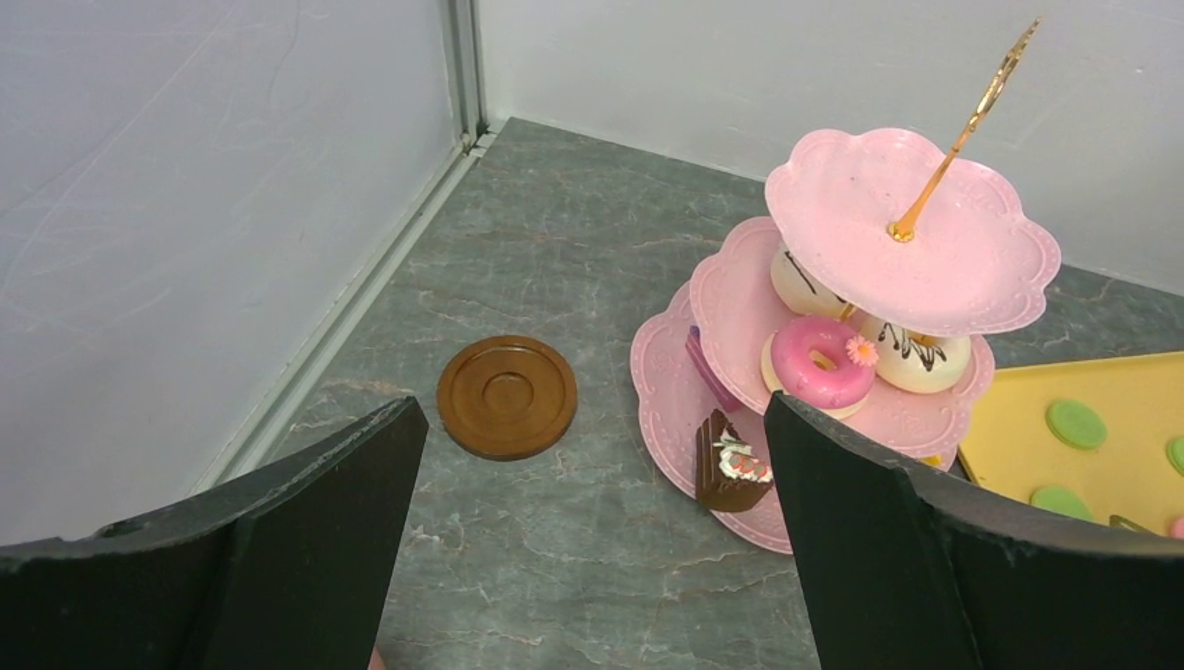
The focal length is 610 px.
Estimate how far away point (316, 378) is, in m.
0.48
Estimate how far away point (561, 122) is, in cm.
70.1
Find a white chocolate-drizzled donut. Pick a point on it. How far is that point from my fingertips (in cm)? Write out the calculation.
Where the fingertips would meet: at (594, 412), depth ≈ 14.9 cm
White chocolate-drizzled donut: at (923, 363), depth ≈ 37.1 cm
Forward = object depth − fingertip depth = 37.1 − 14.9 = 22.2 cm
Right of the fingertips ≈ 20.1 cm
Down from the fingertips ≈ -0.2 cm
Distance = √(forward² + right² + down²) = √(22.2² + 20.1² + (-0.2)²) = 29.9 cm
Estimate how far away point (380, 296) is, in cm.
53.7
